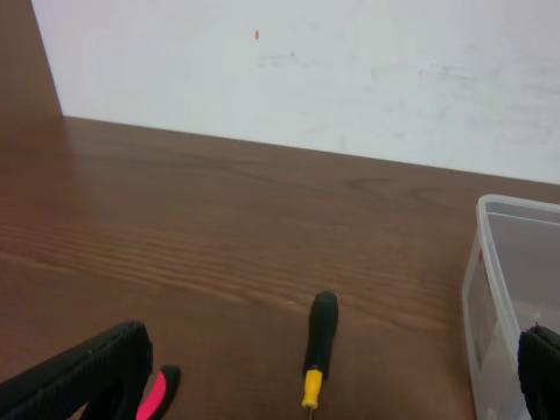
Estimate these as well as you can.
The black-and-yellow screwdriver lies roughly 22.9 centimeters from the fingertips.
